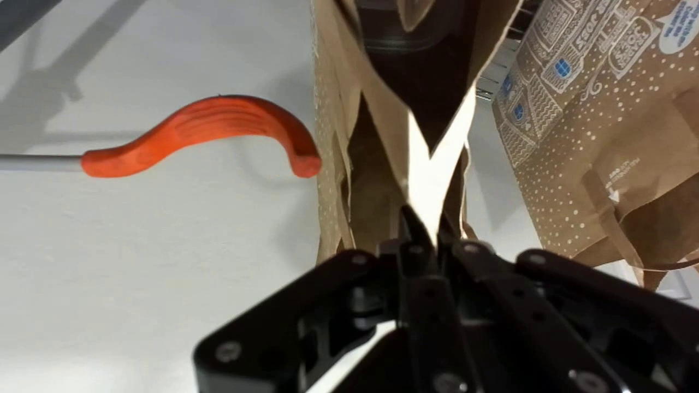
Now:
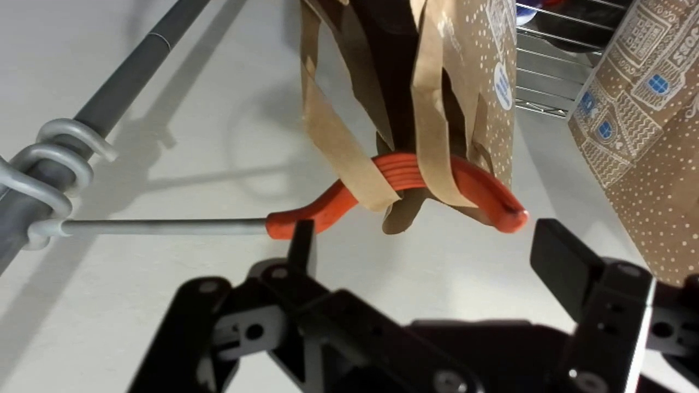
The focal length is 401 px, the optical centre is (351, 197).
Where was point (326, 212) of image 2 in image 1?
[141, 151]
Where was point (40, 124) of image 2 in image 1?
out of view
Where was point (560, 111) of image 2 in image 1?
[487, 93]
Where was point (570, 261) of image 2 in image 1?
on the gripper
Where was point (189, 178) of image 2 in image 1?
[93, 133]
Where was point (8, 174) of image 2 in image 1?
out of view
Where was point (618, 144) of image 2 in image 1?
[527, 125]
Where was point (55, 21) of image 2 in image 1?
out of view
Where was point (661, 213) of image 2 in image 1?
[553, 190]
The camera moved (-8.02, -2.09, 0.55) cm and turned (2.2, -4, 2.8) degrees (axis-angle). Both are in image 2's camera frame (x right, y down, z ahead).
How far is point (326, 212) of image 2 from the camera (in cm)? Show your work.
Match in image 1: (141, 151)
Lens distortion: small
Corrected for the turn = (141, 151) rotated by (-2.2, 4, -2.8) degrees = (175, 177)
Disparity in x = 175 - 326 = -151 px
Pixels from centre = 175 - 351 = -176 px
Depth = (focal length · move right - pixels from centre · move ahead) / disparity = (401 · (-8.02) - (-176) · 0.55) / (-151) = (-3216.02 - (-96.8)) / (-151) = -3119.22 / (-151) = 20.7 cm
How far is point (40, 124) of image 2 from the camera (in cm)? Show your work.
Match in image 1: out of view, so can't triangulate
Depth by eye ≈ 50.9 cm
